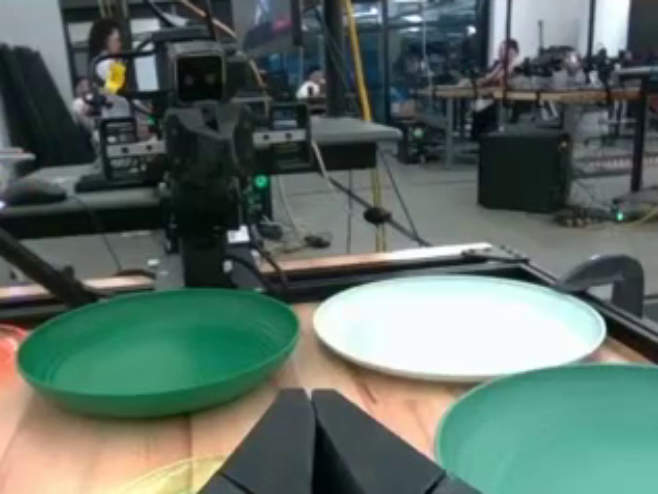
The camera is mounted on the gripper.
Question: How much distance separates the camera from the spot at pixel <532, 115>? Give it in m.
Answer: roughly 5.002 m

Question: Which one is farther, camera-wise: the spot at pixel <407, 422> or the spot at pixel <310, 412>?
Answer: the spot at pixel <407, 422>

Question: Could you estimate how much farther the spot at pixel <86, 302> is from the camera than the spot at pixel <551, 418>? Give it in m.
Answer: roughly 0.245 m

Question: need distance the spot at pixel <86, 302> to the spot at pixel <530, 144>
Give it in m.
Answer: roughly 4.106 m

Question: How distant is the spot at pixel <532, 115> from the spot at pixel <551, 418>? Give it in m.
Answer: roughly 4.821 m

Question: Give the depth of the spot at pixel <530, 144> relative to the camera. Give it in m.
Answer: roughly 4.463 m

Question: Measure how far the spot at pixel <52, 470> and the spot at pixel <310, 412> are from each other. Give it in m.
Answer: roughly 0.405 m

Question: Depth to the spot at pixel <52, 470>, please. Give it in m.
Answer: roughly 0.431 m

